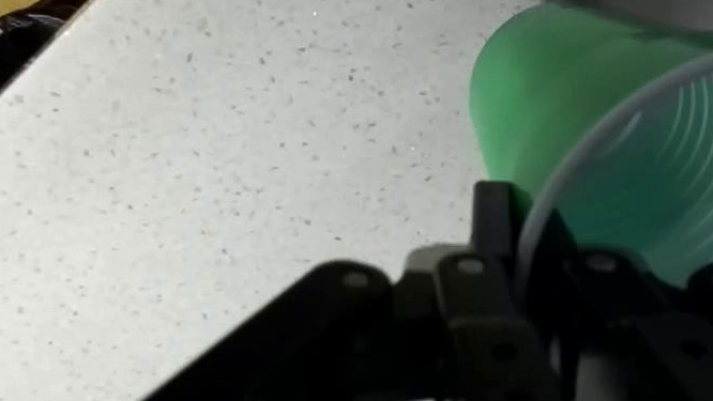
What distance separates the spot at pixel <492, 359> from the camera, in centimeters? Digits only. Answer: 9.7
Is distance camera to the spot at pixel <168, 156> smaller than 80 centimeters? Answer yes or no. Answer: Yes.
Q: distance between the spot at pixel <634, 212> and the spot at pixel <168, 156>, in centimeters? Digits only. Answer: 19.5
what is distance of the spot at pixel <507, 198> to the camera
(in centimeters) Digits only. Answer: 15.7
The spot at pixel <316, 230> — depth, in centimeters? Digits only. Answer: 36.1
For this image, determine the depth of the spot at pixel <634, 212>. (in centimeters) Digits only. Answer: 22.9
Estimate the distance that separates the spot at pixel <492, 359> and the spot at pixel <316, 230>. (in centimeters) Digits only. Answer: 26.7
